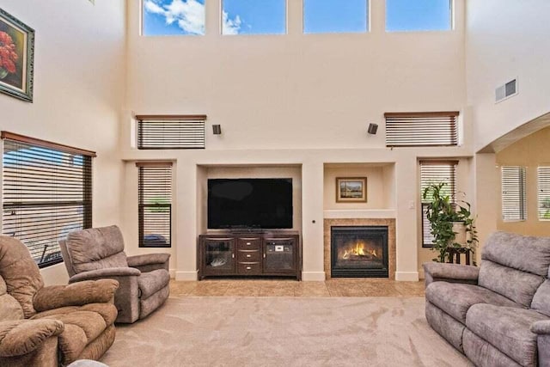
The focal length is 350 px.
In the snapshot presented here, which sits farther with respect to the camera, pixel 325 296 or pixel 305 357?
pixel 325 296

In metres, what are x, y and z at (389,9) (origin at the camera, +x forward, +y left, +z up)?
(6.04, -1.98, 2.99)

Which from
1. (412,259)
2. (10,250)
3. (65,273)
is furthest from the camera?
(412,259)

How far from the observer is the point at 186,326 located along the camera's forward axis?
3648mm

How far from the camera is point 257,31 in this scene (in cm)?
608

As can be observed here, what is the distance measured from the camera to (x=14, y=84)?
11.6ft

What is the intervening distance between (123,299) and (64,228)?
152cm

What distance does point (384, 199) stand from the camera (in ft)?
20.3

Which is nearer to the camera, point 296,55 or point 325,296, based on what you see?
point 325,296

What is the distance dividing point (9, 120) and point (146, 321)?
2.47 m

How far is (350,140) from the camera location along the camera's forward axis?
232 inches

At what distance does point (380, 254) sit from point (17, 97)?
5.34 m

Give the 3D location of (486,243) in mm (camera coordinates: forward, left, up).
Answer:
(3670, -2217, -630)

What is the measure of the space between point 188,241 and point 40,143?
258cm

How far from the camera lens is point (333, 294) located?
487 centimetres

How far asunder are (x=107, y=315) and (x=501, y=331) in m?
3.00

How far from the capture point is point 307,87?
5.96 metres

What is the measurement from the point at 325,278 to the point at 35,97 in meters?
4.62

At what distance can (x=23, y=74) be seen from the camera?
3672mm

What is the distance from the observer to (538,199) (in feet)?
21.5

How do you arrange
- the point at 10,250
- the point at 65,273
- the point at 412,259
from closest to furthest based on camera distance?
the point at 10,250 → the point at 65,273 → the point at 412,259

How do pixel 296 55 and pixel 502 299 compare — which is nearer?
pixel 502 299

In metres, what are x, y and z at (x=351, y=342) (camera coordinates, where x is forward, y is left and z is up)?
(3.22, -0.70, -1.46)
